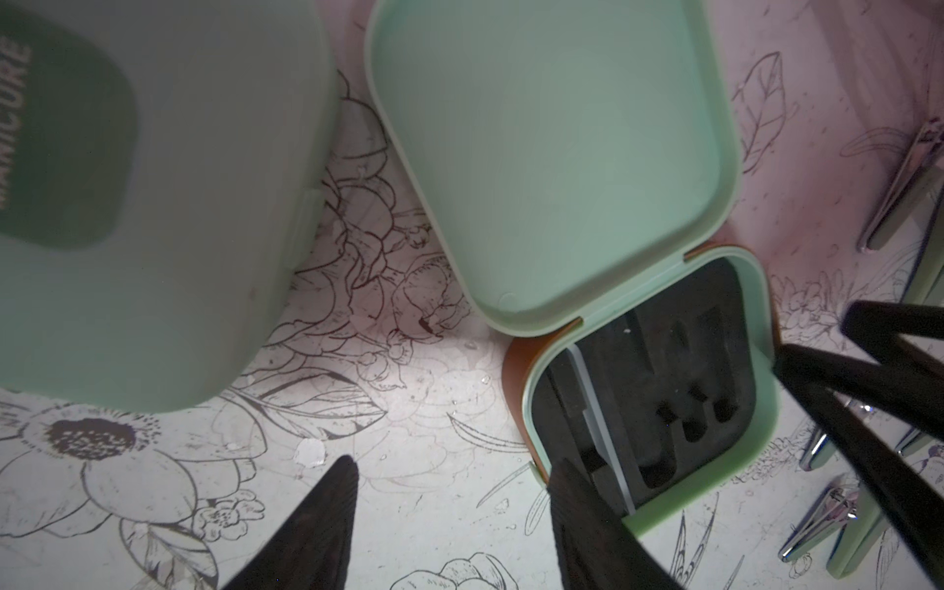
Which is it for the mint-green case at (555, 113) to reach the dark green label: farther from the camera, or closer to it?
Closer

Image-frame direction for moving the mint-green case at (555, 113) into line with the gripper: left or right?
Left

Can you tell if your hand is to the right of the dark green label?
Yes

